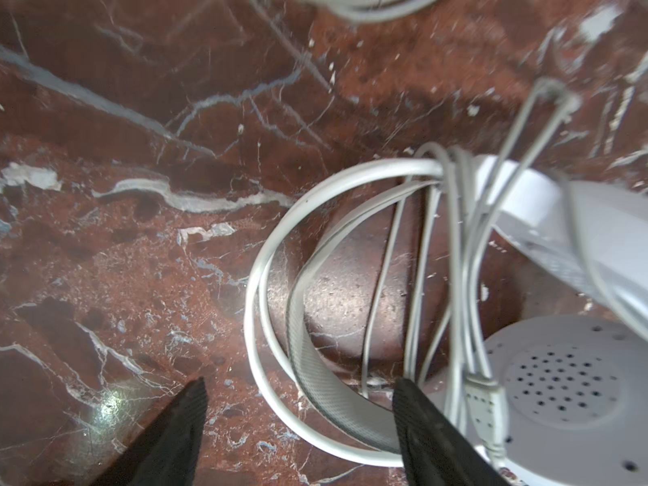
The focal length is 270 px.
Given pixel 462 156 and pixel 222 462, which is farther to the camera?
pixel 222 462

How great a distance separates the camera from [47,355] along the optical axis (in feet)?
0.568

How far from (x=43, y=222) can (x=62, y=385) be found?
0.113 meters

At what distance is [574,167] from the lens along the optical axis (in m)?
0.188

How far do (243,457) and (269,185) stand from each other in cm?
20.3

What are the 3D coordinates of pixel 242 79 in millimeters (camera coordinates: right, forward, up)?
(-46, 149, 86)

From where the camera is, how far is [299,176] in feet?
0.547

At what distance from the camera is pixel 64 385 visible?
0.180 metres

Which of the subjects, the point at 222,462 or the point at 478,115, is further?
the point at 222,462

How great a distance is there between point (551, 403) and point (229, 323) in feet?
0.621

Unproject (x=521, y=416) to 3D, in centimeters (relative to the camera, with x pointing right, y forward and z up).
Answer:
(10.6, 15.9, -8.8)

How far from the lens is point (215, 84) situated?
0.148 metres

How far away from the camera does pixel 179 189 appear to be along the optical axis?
15.9 cm

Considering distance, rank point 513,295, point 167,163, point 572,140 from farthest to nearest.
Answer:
point 513,295 > point 572,140 > point 167,163

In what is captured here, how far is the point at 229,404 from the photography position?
201 mm

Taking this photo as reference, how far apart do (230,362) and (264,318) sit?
44 millimetres

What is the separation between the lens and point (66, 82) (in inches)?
5.40

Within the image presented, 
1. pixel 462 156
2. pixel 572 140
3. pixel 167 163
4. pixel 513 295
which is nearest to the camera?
pixel 462 156

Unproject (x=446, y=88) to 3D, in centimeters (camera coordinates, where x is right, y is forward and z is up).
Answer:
(7.1, 16.5, 8.4)

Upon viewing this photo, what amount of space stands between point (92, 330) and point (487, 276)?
275 mm

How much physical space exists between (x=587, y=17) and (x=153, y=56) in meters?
0.242

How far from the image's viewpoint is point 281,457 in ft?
0.719

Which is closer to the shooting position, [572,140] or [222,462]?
[572,140]
